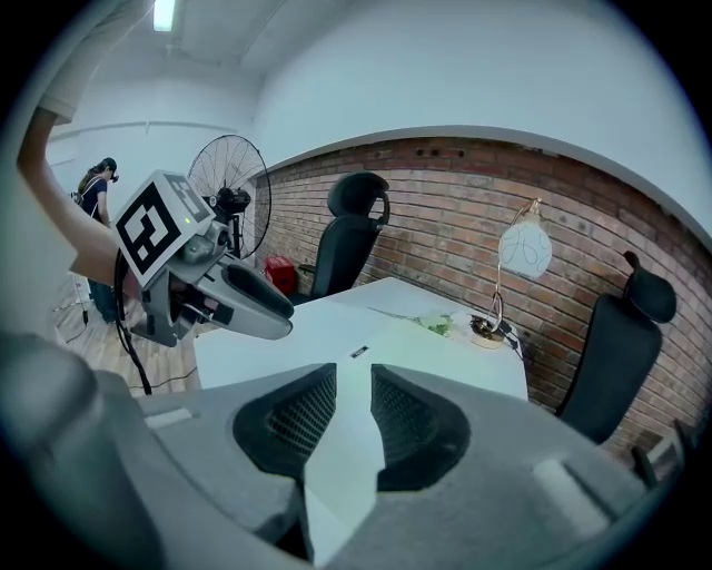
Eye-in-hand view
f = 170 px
Operator: how far away is the spot at pixel (481,252) from the camera in this shot
Answer in cm.
Robot: 57.7 centimetres
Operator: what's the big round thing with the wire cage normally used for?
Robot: it's a fan, used to blow air around and keep people cool.
Operator: Please report the distance between the lens and the point located at (389,346). Answer in cm.
Robot: 33.8 centimetres
Operator: Which of these is closer to the viewer: the spot at pixel (397,394) or the spot at pixel (365,273)?
Robot: the spot at pixel (397,394)
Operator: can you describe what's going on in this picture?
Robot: a gripper points at a white table with a lamp on it, while someone's arm holds another gripper with a black and white marker on the left, and there are black chairs, a fan and a brick wall behind.
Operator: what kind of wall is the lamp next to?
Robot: a brick wall
